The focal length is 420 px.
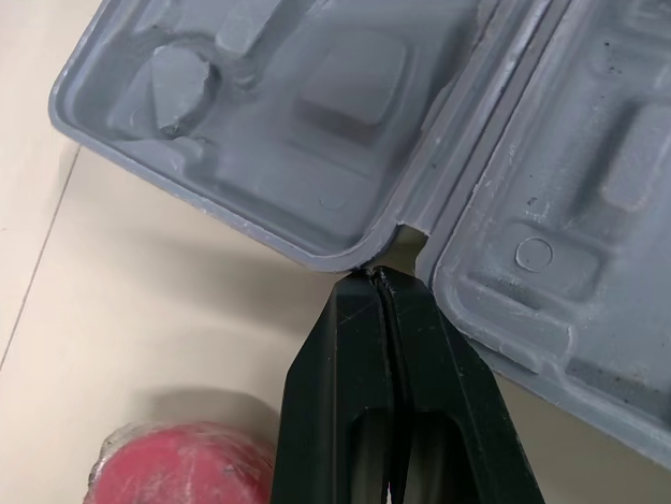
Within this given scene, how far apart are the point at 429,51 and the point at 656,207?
6.6cm

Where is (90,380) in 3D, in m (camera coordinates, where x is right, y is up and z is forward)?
(-0.076, -0.040, 0.130)

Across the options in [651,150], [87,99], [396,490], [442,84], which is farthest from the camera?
[87,99]

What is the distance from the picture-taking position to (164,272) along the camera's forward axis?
0.127 meters

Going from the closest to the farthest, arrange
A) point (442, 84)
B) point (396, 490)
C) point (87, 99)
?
point (396, 490) → point (442, 84) → point (87, 99)

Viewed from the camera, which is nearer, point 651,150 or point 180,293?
point 651,150

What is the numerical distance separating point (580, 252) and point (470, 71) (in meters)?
0.048

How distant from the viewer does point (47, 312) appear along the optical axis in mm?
142

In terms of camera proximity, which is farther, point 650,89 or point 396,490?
point 650,89

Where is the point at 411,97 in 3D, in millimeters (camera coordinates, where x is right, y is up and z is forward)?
(20, 41, 110)

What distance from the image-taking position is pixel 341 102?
0.383ft

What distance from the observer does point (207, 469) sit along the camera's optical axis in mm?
99

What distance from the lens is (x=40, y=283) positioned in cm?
14.5

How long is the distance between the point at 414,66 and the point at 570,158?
0.154 ft

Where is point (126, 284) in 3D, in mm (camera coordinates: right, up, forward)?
(-66, -10, 132)

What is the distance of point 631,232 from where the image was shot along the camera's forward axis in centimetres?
8.7

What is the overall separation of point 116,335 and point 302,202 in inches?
2.87

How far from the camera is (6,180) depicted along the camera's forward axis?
0.160 meters

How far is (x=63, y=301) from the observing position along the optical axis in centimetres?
14.0

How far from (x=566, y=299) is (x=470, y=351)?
36mm

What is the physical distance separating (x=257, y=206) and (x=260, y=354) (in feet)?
0.131

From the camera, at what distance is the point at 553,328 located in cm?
8.7

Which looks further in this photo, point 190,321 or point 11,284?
point 11,284
